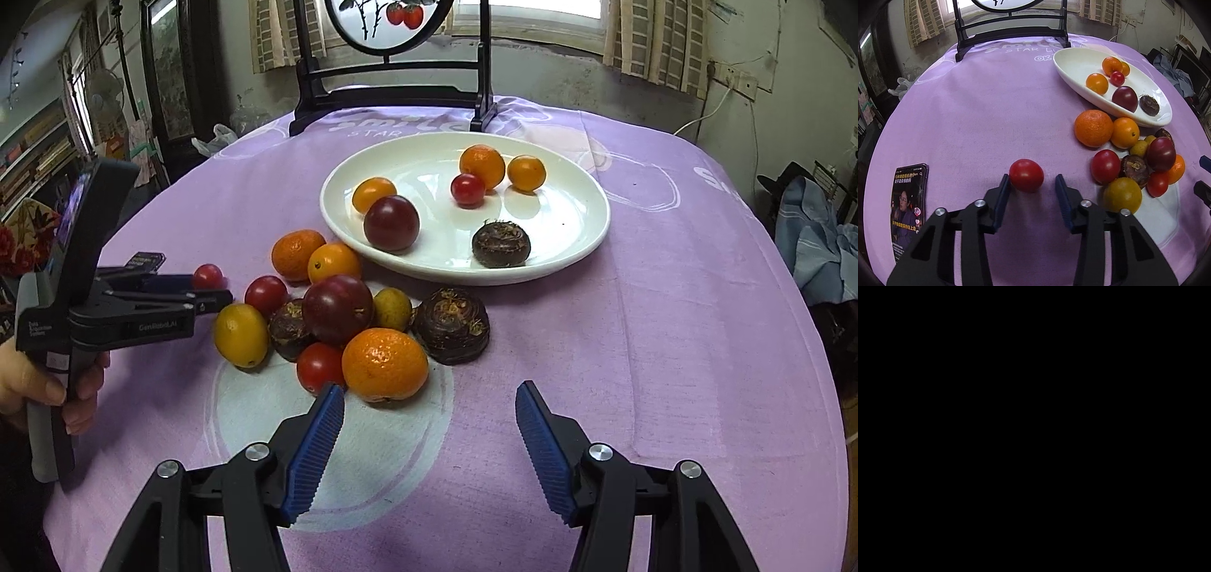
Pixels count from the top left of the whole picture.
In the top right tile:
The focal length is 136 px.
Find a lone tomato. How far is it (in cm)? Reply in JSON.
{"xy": [1026, 175], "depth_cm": 10.6}
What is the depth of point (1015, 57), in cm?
26.9
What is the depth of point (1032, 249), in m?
0.091
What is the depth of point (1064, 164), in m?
0.135
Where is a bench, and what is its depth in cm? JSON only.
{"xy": [990, 105], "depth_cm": 18.1}
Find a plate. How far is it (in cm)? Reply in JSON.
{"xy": [1070, 66], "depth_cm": 23.1}
